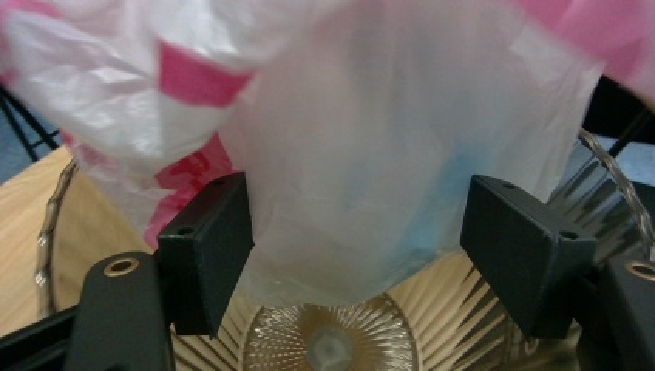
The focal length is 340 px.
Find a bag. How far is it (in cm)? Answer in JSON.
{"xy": [365, 99], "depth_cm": 9.4}
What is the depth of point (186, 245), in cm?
7.0
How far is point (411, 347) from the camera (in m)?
0.30
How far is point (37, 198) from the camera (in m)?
0.43
